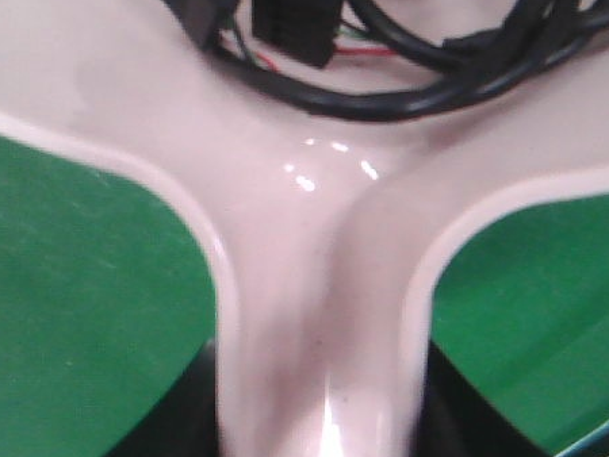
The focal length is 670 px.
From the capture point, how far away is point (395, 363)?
0.322 feet

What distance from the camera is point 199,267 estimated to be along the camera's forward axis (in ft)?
0.683

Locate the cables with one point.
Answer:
(414,42)

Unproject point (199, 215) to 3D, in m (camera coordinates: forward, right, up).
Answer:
(0.132, -0.021, 0.003)

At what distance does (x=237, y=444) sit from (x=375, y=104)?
0.224ft

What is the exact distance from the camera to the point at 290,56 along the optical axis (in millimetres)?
144

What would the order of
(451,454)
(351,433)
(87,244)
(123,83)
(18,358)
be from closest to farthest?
1. (451,454)
2. (351,433)
3. (123,83)
4. (87,244)
5. (18,358)

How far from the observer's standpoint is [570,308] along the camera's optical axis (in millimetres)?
196

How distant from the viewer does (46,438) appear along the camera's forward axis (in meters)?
0.274

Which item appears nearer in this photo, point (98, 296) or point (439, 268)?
point (439, 268)

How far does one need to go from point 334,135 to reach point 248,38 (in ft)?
0.097

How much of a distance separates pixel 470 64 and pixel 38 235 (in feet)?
0.481

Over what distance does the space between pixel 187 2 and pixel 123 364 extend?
0.494 feet

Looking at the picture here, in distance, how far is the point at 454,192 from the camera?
4.46 inches

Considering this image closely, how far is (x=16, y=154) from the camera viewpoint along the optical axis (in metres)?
0.193

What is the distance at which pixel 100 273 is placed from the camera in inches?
8.45

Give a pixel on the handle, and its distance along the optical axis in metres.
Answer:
[321,368], 0.107 metres

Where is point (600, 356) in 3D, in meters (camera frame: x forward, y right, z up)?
(0.205, 0.090, -0.039)

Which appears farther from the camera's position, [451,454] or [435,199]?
[435,199]
